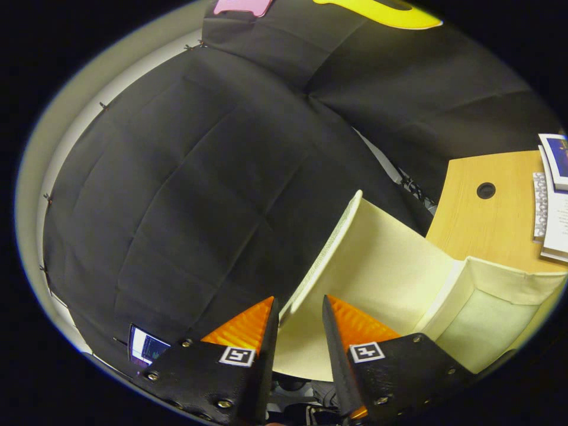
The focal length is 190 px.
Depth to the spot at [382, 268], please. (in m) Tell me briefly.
Close to 0.148 m.

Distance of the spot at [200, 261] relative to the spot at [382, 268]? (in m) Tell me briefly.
Best guess: 0.634 m.

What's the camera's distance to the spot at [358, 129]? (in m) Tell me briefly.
0.707 m.

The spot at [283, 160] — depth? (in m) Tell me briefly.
Looks like 0.690 m.

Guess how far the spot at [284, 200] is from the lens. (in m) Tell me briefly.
Roughly 0.698 m from the viewpoint.

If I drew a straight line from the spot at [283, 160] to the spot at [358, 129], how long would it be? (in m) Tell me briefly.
I get 0.360 m.

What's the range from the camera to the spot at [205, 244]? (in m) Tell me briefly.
0.637 m.

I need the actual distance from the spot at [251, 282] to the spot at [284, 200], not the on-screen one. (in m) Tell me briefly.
Roughly 0.371 m in a straight line.

